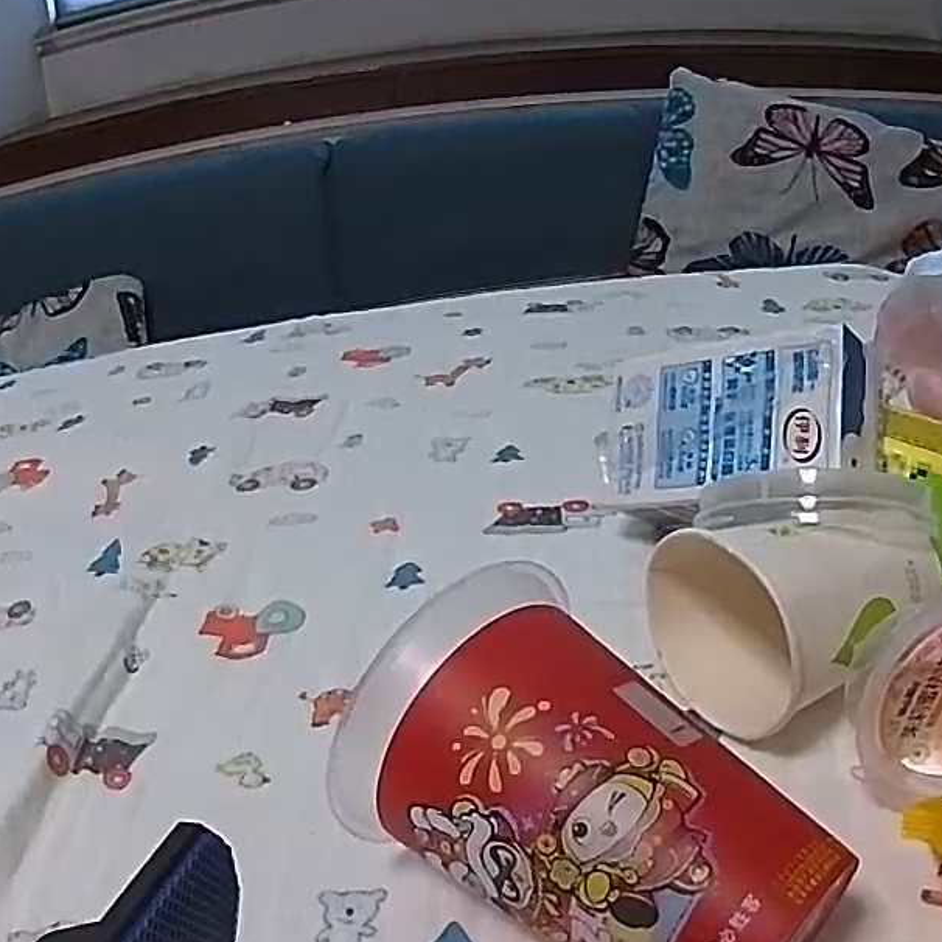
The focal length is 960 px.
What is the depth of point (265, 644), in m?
0.361
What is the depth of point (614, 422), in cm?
39.6
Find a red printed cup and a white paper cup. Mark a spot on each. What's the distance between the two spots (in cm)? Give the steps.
Red printed cup: pixel (501, 750), depth ≈ 21.7 cm
White paper cup: pixel (837, 580), depth ≈ 29.1 cm
Gap in the image plane ≈ 10.2 cm
Depth gap = 29.1 − 21.7 = 7.4 cm
Total distance = √(gap in the image plane² + depth gap²) = √(10.2² + 7.4²) = 12.6 cm
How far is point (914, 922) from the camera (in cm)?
24.6
